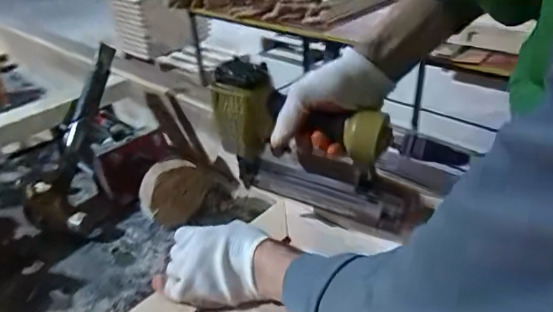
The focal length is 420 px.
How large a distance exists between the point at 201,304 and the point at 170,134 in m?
0.382

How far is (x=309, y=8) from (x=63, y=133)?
947 millimetres

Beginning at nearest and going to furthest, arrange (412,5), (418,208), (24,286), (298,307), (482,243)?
1. (482,243)
2. (298,307)
3. (412,5)
4. (418,208)
5. (24,286)

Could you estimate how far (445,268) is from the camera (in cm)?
20.4

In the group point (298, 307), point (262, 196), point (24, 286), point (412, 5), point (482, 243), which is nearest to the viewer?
point (482, 243)

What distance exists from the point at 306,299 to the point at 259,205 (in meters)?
0.313

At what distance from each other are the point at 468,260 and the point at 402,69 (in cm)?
27.2

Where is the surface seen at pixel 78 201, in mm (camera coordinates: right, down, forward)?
(-325, 74, 688)

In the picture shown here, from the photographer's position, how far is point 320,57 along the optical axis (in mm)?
2662

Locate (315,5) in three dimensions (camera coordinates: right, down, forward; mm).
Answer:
(130, -495, 1385)

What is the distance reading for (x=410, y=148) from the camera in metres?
0.401

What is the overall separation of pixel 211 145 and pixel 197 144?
23 millimetres

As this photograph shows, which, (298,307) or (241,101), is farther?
(241,101)

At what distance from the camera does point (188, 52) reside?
2.824 metres

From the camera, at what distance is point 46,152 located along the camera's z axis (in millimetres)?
790

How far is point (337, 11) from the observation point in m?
1.368

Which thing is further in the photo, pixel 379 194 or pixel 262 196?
pixel 262 196

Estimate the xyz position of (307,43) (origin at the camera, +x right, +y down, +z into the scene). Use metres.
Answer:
(0.184, -0.663, 2.481)

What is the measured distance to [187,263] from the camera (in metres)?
0.475

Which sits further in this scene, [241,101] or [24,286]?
[24,286]

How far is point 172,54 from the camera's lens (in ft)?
9.190

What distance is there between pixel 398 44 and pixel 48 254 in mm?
518

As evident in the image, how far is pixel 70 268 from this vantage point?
55.3 centimetres
